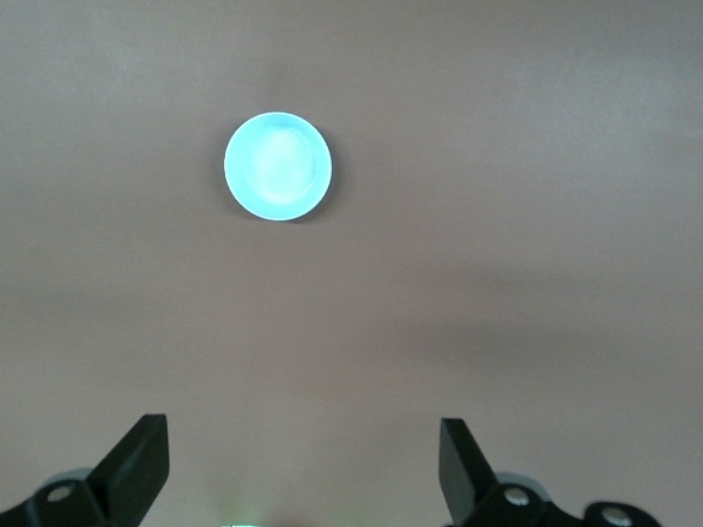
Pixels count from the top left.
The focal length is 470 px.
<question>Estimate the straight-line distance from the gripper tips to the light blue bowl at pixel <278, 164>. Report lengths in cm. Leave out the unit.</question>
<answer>43.4</answer>
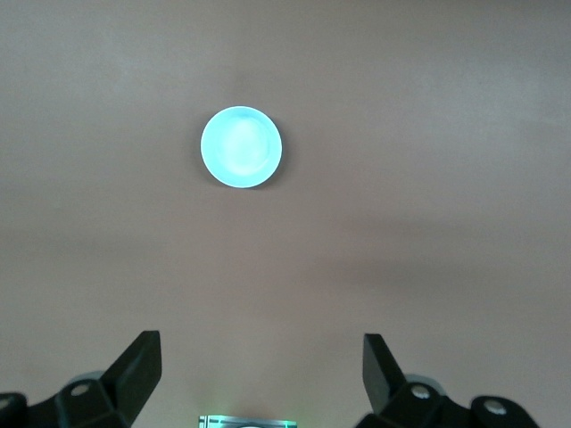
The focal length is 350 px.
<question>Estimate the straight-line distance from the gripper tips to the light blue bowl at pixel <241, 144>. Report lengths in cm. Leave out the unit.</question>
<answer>42.9</answer>
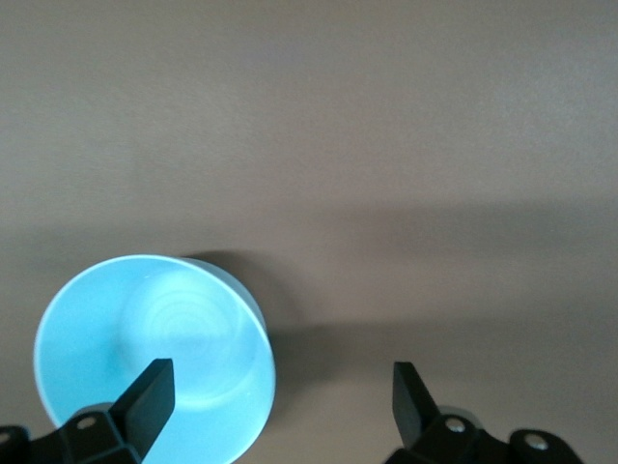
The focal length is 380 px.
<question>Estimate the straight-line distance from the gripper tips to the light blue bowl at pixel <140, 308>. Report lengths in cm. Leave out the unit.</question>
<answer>10.6</answer>
